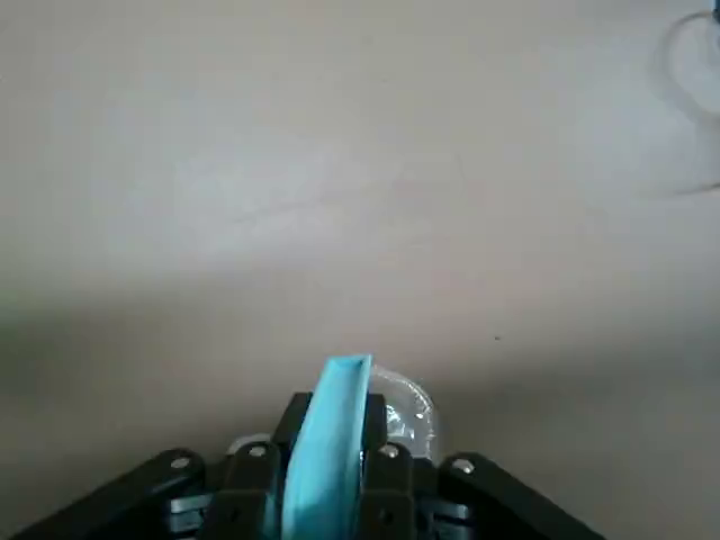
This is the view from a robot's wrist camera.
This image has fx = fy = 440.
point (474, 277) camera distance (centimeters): 45
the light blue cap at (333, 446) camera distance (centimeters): 12
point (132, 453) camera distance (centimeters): 46
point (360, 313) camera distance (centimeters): 46
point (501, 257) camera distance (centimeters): 45
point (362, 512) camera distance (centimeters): 8
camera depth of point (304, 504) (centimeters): 10
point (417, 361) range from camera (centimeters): 45
